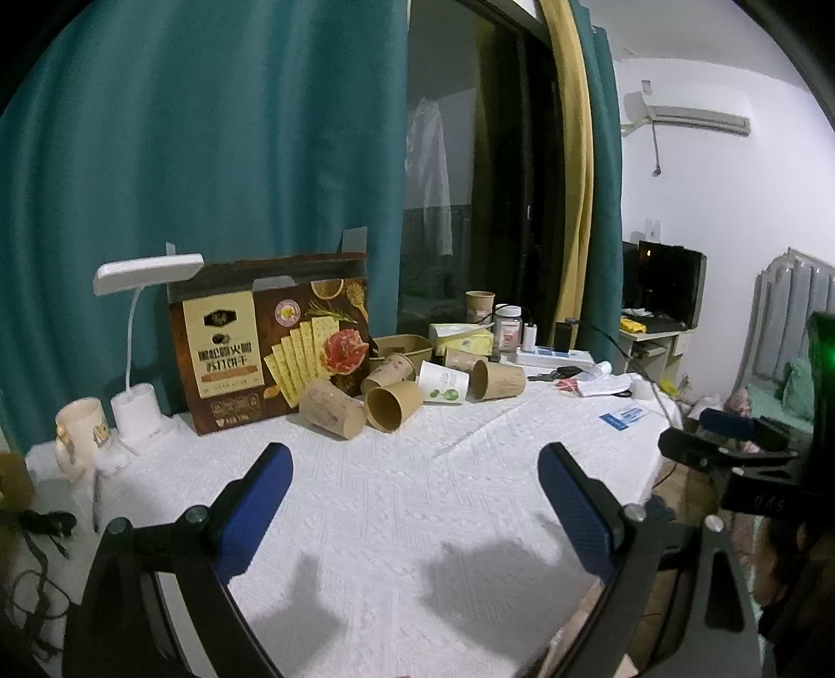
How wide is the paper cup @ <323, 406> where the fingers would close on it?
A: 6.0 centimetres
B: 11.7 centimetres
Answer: A
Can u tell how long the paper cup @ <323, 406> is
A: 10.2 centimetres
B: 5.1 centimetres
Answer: A
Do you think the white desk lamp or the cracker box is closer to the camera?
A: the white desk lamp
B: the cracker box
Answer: A
